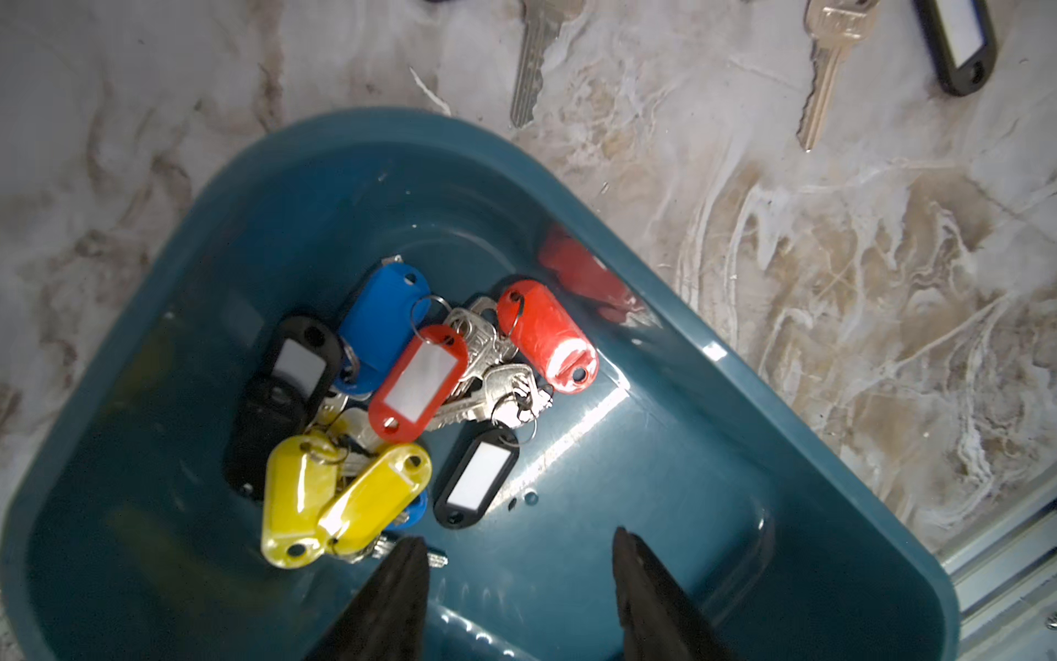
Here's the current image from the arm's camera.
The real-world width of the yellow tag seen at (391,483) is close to 21mm.
